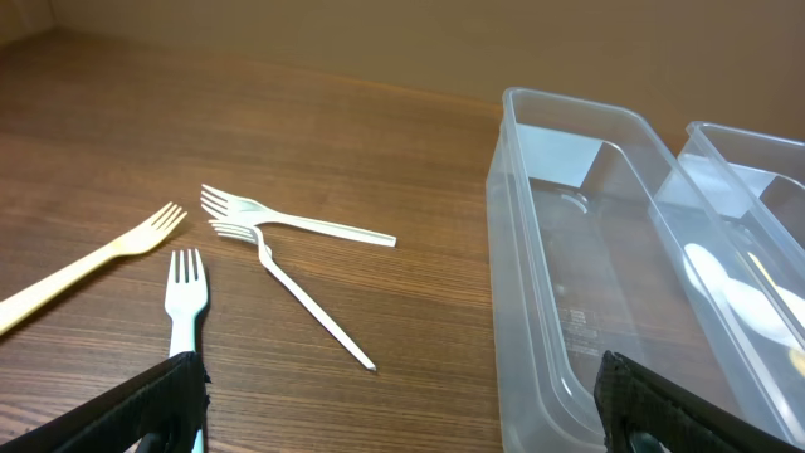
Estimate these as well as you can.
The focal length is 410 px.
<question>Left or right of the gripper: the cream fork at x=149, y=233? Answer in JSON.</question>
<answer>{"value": "left"}</answer>
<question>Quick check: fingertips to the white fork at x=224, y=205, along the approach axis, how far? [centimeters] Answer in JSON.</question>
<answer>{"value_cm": 24.8}</answer>
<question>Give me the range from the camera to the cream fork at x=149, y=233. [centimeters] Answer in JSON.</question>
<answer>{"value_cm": 30.8}</answer>
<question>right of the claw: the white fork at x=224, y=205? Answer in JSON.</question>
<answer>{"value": false}</answer>
